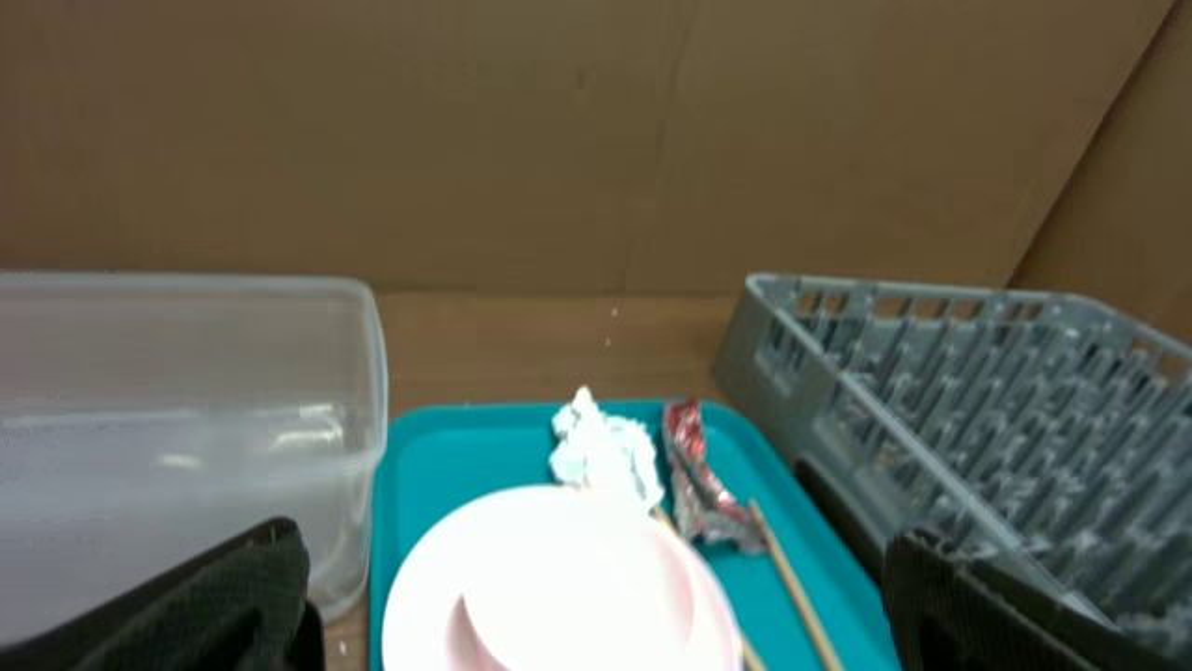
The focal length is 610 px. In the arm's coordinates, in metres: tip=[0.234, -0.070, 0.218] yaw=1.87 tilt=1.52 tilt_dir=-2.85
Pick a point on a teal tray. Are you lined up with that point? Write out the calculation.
Teal tray: at (470, 450)
Spot straight below the gripper: below the picture
Offset right in the picture: about -0.047 m
Offset up in the picture: about 0.280 m
Picture right, in the arm's axes = (cos(yaw), sin(yaw)) = (cos(1.87), sin(1.87)) = (-0.295, 0.956)
Picture up, in the arm's axes = (-sin(yaw), cos(yaw)) = (-0.956, -0.295)
Move = offset right * picture right + offset up * picture up = -0.047 * (-0.295, 0.956) + 0.280 * (-0.956, -0.295) = (-0.254, -0.128) m
New position = tip + move = (0.234, -0.070) + (-0.254, -0.128) = (-0.020, -0.198) m
Length of the move = sqrt((-0.254)^2 + (-0.128)^2) = 0.284 m
Lined up (within 0.02 m)? 0.284 >= 0.02, so no
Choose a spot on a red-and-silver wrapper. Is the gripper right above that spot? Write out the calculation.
Red-and-silver wrapper: at (714, 520)
Spot straight below the gripper: below the picture
Offset right in the picture: about 0.123 m
Offset up in the picture: about 0.224 m
Picture right, in the arm's axes = (cos(yaw), sin(yaw)) = (cos(1.87), sin(1.87)) = (-0.295, 0.956)
Picture up, in the arm's axes = (-sin(yaw), cos(yaw)) = (-0.956, -0.295)
Move = offset right * picture right + offset up * picture up = 0.123 * (-0.295, 0.956) + 0.224 * (-0.956, -0.295) = (-0.250, 0.052) m
New position = tip + move = (0.234, -0.070) + (-0.250, 0.052) = (-0.016, -0.018) m
Length of the move = sqrt((-0.250)^2 + 0.052^2) = 0.255 m
Lined up (within 0.02 m)? 0.255 >= 0.02, so no
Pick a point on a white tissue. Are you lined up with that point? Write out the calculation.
White tissue: at (602, 457)
Spot straight below the gripper: below the picture
Offset right in the picture: about 0.045 m
Offset up in the picture: about 0.259 m
Picture right, in the arm's axes = (cos(yaw), sin(yaw)) = (cos(1.87), sin(1.87)) = (-0.295, 0.956)
Picture up, in the arm's axes = (-sin(yaw), cos(yaw)) = (-0.956, -0.295)
Move = offset right * picture right + offset up * picture up = 0.045 * (-0.295, 0.956) + 0.259 * (-0.956, -0.295) = (-0.261, -0.033) m
New position = tip + move = (0.234, -0.070) + (-0.261, -0.033) = (-0.027, -0.103) m
Length of the move = sqrt((-0.261)^2 + (-0.033)^2) = 0.263 m
Lined up (within 0.02 m)? 0.263 >= 0.02, so no
